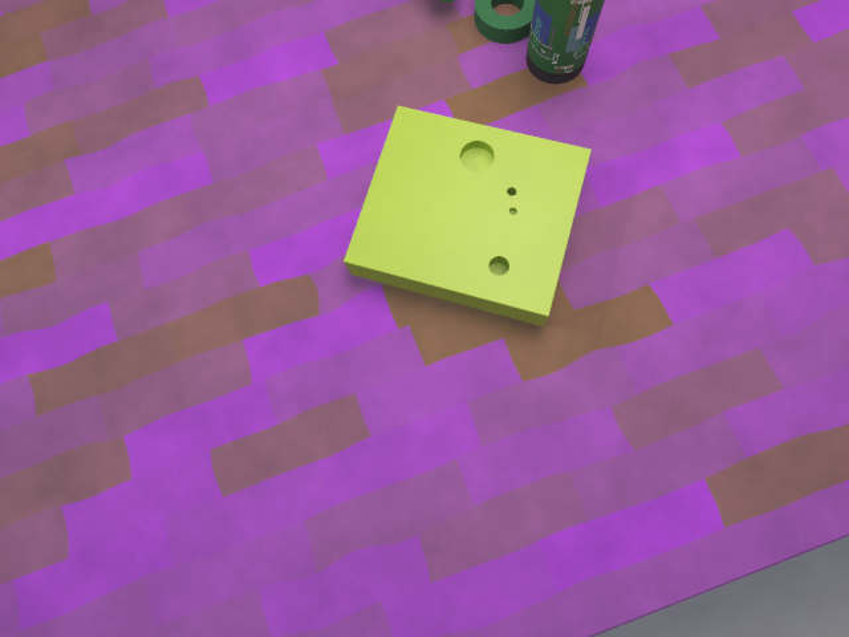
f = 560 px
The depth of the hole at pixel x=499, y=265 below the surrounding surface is 16 millimetres.
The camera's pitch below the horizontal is 76 degrees.
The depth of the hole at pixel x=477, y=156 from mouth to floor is 12 millimetres.
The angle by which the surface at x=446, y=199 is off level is 0 degrees.
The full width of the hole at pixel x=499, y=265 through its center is 17 millimetres.
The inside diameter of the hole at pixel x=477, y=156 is 30 millimetres.
